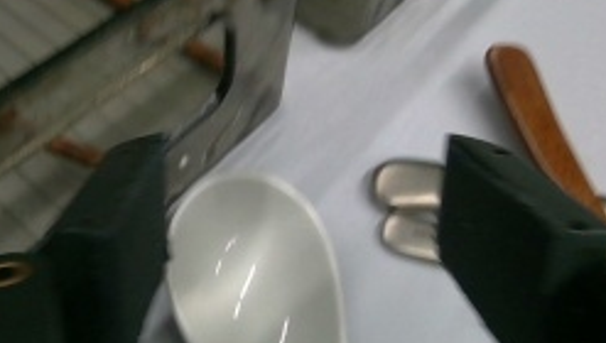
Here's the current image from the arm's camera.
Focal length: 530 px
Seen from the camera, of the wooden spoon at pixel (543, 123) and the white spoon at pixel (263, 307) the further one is the wooden spoon.
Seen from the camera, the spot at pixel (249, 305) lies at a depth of 0.136 meters.
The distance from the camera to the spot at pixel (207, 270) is 0.133 meters.
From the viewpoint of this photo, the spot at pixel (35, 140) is 0.088 meters away.
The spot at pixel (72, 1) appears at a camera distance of 0.196 meters.
